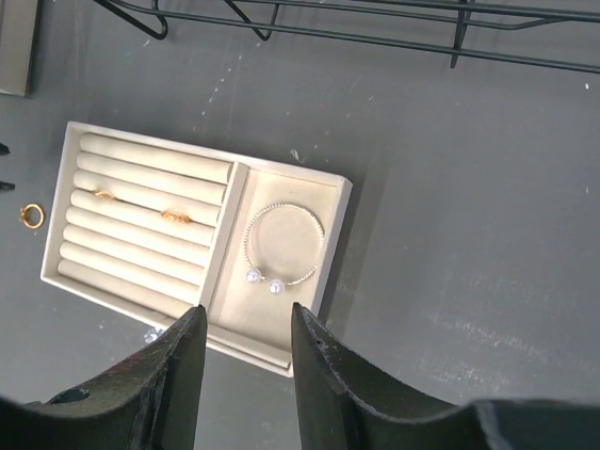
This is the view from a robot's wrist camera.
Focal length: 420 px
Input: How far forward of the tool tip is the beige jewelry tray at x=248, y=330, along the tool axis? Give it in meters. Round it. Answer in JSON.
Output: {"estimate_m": 0.08}
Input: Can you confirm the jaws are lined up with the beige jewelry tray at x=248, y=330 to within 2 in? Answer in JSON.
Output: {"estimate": false}
